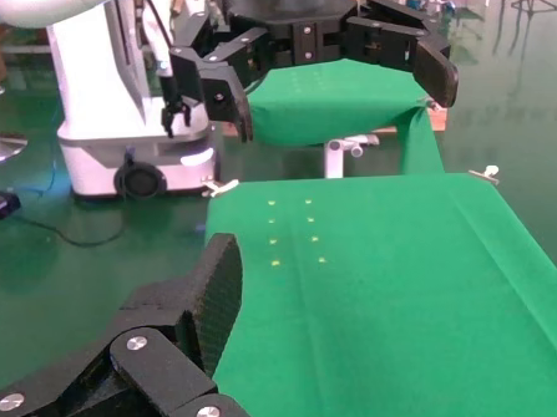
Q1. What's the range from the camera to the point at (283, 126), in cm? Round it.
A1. Around 153 centimetres

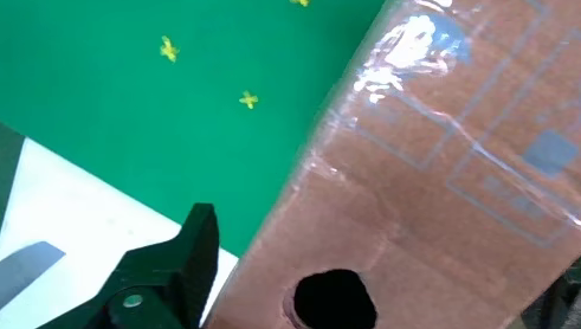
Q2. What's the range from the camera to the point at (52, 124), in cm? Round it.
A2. Around 42 centimetres

